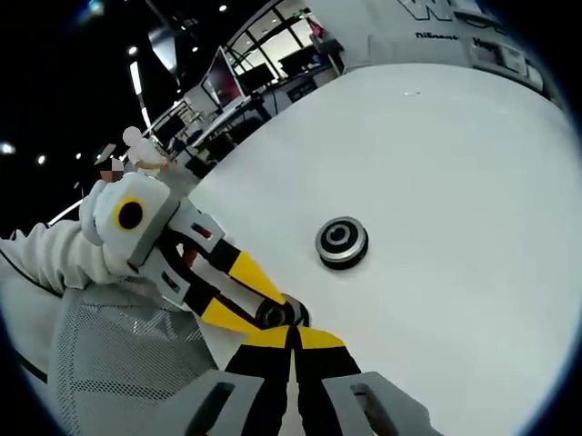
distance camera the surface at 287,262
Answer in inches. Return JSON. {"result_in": 7.3}
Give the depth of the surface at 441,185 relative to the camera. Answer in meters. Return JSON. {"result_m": 0.145}
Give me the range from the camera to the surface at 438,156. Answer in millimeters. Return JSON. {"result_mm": 165}
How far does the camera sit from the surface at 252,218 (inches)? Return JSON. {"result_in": 10.2}
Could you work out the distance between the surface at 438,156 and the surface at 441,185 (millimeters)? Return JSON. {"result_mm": 53}
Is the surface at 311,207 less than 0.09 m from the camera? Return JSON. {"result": false}
